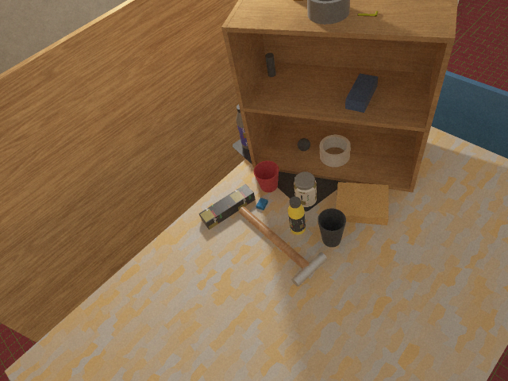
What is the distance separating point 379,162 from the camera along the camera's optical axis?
126.7cm

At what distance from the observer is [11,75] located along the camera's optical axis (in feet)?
3.313

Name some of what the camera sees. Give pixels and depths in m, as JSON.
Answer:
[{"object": "box", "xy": [363, 202], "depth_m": 1.158}, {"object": "jar", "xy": [305, 188], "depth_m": 1.143}]

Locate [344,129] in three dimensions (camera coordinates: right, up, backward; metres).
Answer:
(0.309, 0.206, -1.374)

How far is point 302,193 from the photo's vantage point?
3.800ft

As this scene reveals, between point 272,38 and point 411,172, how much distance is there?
57.7 centimetres

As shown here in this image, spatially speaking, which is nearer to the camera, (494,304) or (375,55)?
(494,304)

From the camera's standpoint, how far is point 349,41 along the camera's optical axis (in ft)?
3.662

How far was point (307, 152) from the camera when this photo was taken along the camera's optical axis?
1.337 m

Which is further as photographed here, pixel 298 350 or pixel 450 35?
pixel 298 350

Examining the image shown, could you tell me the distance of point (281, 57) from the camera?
122.9 cm

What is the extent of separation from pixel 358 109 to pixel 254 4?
1.218 ft

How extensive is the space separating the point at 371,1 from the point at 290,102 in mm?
323

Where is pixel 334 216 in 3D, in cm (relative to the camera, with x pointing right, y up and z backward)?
(21.9, -7.0, -110.1)

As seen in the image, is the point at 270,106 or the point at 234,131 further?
the point at 234,131

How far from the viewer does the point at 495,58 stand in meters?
2.642

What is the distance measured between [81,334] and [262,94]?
82.1cm

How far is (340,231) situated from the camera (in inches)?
41.32
